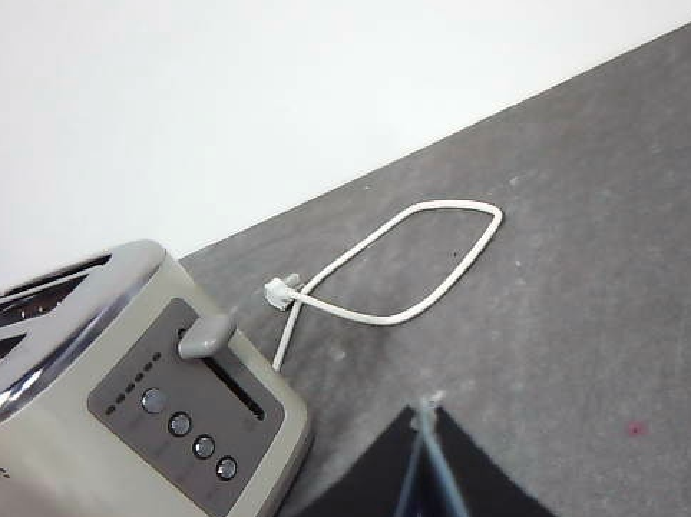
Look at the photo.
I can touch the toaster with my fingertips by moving 6in to the left, 4in down and 7in forward.
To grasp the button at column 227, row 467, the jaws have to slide left.
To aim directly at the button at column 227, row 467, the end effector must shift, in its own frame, down.
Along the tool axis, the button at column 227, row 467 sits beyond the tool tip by 8in.
